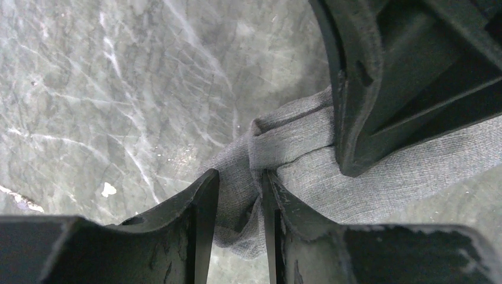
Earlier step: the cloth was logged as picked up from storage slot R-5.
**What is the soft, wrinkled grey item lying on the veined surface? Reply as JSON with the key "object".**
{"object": "cloth"}

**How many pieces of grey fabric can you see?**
Just one.

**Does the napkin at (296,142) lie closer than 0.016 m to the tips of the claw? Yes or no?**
no

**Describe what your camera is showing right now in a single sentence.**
Black gripper fingers are at a crumpled grey cloth lying on a speckled grey stone-like surface with pale veins, with another black mechanical part at the upper right.

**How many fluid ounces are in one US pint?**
There are 16 US fluid ounces in one US pint.

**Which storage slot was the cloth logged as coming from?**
The cloth was logged as coming from storage slot R-5.

